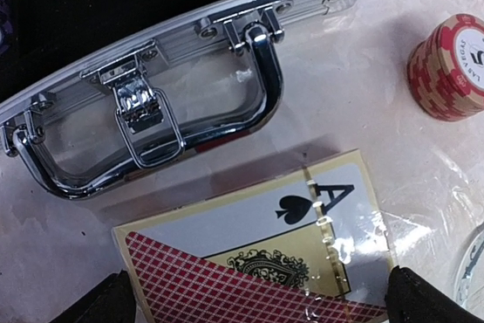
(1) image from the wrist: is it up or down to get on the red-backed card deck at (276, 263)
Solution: up
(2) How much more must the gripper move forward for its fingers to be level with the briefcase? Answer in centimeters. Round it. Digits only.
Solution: 4
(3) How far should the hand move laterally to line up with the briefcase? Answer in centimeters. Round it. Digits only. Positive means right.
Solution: -4
